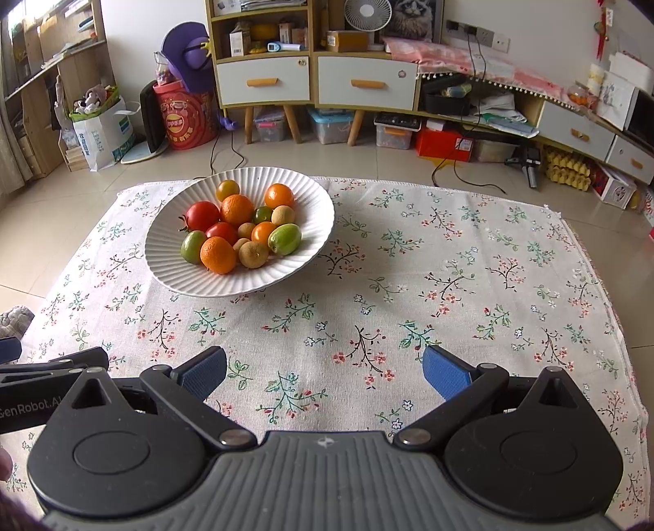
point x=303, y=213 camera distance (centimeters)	32
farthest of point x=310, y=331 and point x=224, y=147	point x=224, y=147
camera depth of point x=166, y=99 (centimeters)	100
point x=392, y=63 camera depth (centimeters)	83
